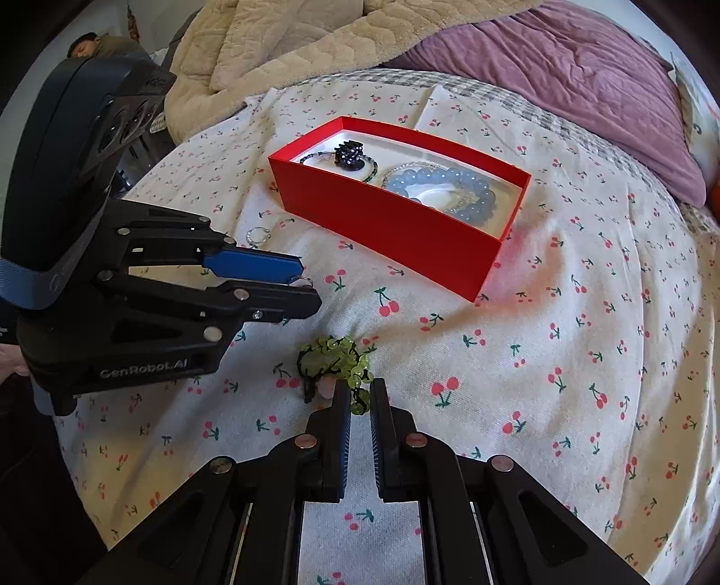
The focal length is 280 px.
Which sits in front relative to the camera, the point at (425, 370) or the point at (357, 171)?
the point at (425, 370)

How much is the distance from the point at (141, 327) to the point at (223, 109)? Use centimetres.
60.6 centimetres

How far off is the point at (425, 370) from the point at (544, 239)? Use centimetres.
15.3 centimetres

